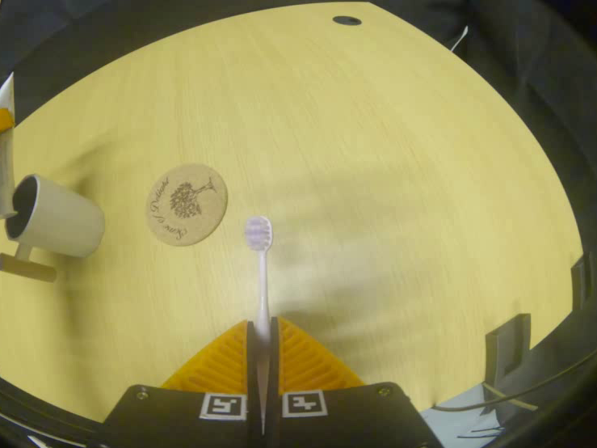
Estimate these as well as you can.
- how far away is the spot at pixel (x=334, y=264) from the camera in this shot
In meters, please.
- 0.237 meters
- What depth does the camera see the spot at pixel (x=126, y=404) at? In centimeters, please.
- 5.1 centimeters
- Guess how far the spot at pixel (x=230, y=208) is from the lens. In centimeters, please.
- 26.4 centimeters
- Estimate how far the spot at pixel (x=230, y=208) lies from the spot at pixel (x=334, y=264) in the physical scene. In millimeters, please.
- 121 millimeters
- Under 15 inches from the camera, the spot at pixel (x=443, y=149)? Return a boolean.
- true
